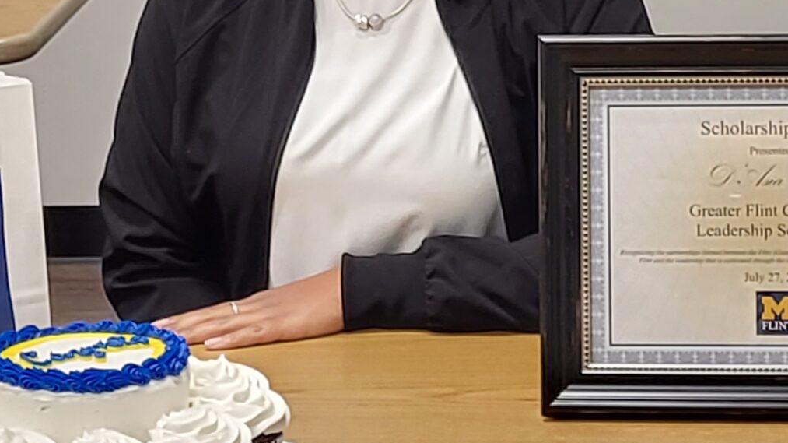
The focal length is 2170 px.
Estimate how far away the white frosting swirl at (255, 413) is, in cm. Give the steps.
Edge pixels: (210, 401), (288, 423)
Actual size ≈ 4.9 cm
Apparent size = √((288 - 210)² + (423 - 401)²) = 81 px
Distance = focal length × actual size / apparent size = 2170 × 4.9 / 81 = 131.3 cm
